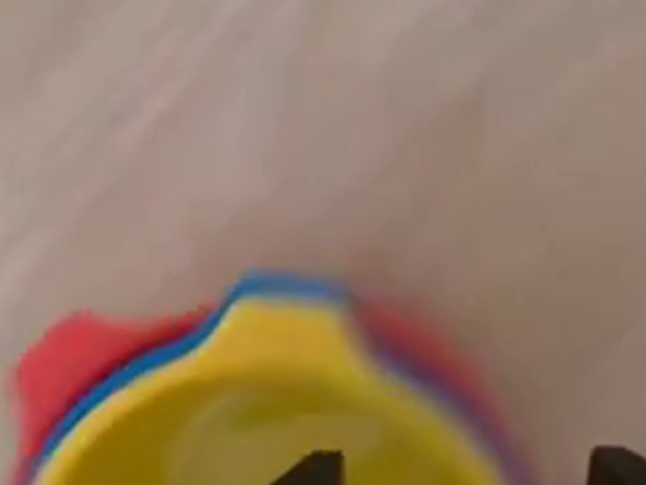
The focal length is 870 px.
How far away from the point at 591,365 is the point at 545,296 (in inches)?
0.68

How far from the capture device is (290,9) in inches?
6.87

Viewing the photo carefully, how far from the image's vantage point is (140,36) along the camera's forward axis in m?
0.179

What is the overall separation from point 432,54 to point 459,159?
0.81 inches

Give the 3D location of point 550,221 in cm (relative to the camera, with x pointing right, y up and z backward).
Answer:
(4.5, 0.4, -17.0)

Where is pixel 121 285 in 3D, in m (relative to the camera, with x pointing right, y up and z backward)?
(-0.041, -0.009, -0.184)

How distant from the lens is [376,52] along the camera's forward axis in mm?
173

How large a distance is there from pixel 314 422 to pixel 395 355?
2.2cm

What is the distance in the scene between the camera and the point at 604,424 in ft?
0.565

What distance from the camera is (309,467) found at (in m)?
0.096

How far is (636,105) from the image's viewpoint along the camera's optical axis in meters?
0.166

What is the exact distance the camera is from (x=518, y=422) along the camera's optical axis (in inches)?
6.88

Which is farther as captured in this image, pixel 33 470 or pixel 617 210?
pixel 33 470

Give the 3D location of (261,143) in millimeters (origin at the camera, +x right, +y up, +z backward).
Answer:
(-12, 19, -178)

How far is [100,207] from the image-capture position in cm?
18.3

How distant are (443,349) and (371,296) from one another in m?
0.018

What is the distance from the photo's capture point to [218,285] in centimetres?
18.1

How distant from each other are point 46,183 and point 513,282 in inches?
3.82

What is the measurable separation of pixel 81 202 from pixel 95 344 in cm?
3.0
